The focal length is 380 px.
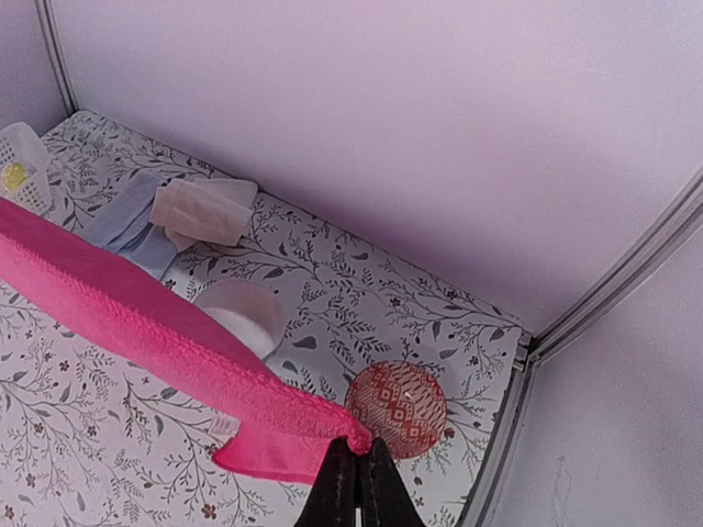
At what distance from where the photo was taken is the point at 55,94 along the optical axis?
683 mm

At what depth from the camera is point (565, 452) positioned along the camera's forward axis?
34.6cm

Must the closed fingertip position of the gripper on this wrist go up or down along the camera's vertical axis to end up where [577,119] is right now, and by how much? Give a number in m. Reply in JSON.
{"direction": "up", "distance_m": 0.195}

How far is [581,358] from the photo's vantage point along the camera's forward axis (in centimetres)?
42.6

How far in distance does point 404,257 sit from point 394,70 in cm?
29.3

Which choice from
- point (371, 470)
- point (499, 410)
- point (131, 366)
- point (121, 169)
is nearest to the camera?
point (371, 470)

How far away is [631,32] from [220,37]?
1.618ft

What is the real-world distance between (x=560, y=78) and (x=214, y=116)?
0.507 m

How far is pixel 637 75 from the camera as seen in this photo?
24.5 cm

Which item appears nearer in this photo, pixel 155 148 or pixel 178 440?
pixel 178 440

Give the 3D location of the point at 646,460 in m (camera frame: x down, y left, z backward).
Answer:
(0.168, -0.247, -0.217)

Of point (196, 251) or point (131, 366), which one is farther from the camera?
point (196, 251)

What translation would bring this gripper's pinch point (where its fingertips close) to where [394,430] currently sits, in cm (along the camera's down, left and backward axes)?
(15.0, -4.8, -32.2)

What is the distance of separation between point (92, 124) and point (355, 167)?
678mm

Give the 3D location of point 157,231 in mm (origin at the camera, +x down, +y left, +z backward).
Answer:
(-46, 292, -507)

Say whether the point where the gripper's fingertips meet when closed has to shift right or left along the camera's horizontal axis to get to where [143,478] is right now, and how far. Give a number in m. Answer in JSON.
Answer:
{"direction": "left", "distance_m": 0.247}

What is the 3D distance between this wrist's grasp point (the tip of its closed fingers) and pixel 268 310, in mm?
337

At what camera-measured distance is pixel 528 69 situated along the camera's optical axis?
0.992 feet

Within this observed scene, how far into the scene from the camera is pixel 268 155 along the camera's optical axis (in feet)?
1.852

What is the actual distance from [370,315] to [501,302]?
0.678 feet

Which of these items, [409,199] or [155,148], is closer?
[409,199]

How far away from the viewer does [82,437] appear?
0.348 m

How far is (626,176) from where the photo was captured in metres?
0.317

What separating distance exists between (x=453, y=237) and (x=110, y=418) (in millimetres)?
514

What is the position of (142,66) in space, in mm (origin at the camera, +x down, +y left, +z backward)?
(-355, 384, -544)

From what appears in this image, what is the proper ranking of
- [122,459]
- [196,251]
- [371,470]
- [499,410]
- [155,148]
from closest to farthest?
[371,470], [122,459], [499,410], [196,251], [155,148]

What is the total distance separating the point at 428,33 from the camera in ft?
1.065
